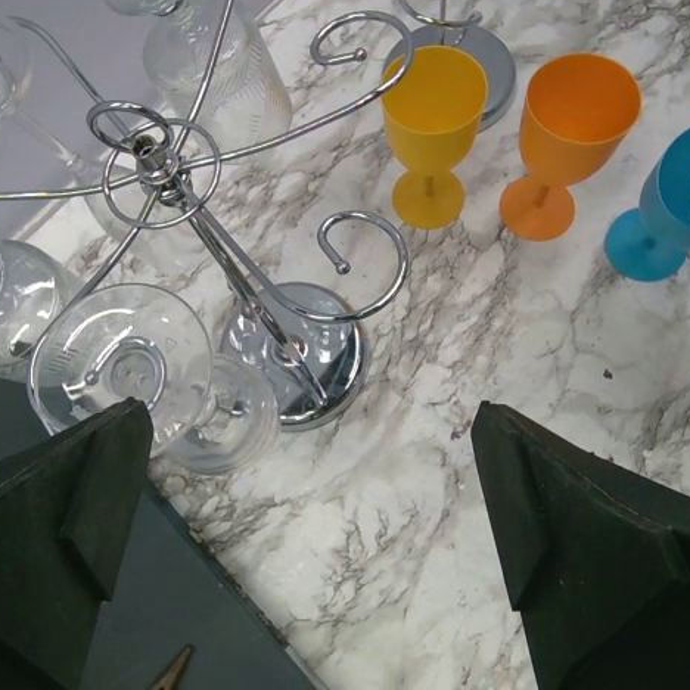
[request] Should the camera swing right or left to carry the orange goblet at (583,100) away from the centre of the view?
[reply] Left
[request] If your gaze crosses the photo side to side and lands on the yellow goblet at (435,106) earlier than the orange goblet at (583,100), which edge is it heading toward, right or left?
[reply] Right
